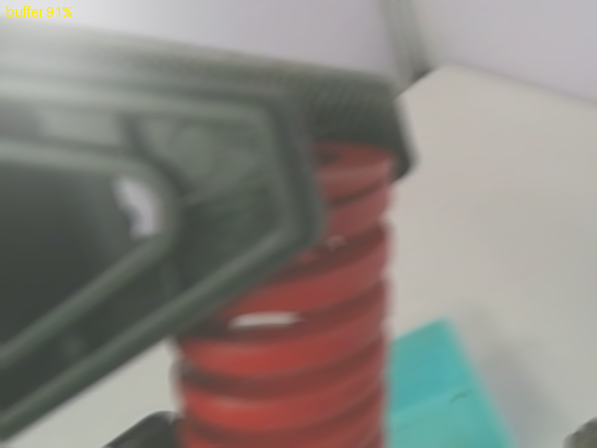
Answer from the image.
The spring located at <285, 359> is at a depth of eight centimetres.
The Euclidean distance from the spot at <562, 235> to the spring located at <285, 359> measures forty-nine centimetres.
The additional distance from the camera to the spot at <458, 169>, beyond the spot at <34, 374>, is fifty-five centimetres.
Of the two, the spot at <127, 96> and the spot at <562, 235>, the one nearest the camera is the spot at <127, 96>.
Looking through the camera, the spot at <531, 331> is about forty-five centimetres away.
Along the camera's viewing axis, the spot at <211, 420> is eight centimetres out.
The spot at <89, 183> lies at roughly twelve centimetres from the camera.
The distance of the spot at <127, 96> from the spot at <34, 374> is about four centimetres.
